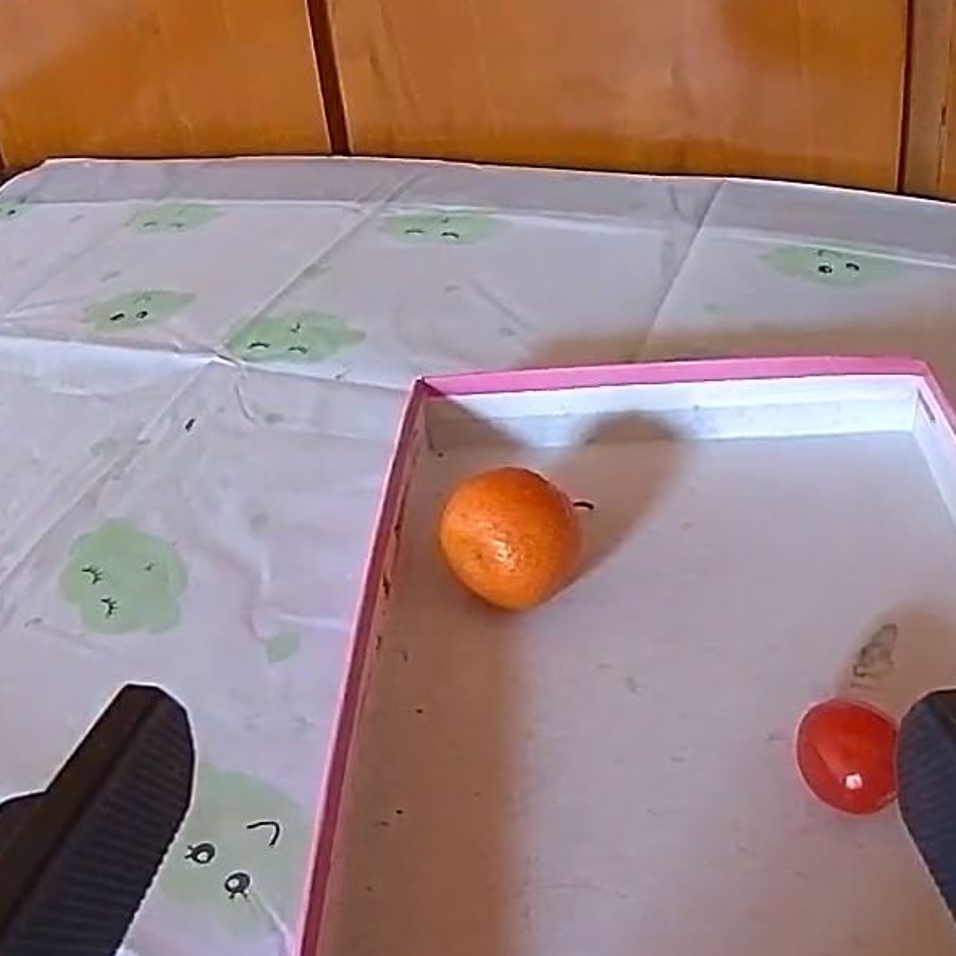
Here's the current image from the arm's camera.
> The small orange fruit at (509, 528): which way does the tomato at (850, 746) have to move to get there, right or left?
A. right B. left
B
> With respect to the picture, does the tomato at (850, 746) head down or up to reach the small orange fruit at (509, 528)?
A. up B. down
A
> Based on the image, is the small orange fruit at (509, 528) more than 2 centimetres across?
A. Yes B. No
A
